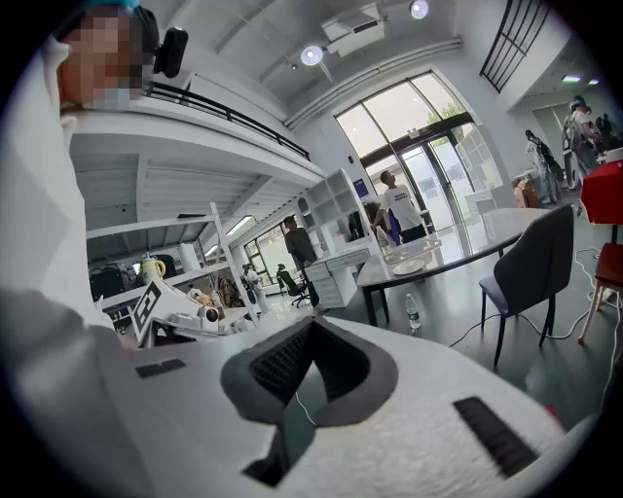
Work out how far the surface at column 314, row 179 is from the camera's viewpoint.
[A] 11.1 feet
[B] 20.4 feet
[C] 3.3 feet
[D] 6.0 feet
A
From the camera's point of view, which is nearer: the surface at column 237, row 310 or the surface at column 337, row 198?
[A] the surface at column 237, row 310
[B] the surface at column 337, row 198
A
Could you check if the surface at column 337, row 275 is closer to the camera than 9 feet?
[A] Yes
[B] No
A
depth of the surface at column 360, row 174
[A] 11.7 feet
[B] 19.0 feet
A
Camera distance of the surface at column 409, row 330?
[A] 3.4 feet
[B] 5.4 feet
A
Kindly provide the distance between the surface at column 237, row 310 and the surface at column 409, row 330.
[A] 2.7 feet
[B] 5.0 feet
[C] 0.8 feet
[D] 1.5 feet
B
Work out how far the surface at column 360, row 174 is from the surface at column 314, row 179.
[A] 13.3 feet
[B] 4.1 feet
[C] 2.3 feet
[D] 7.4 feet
B
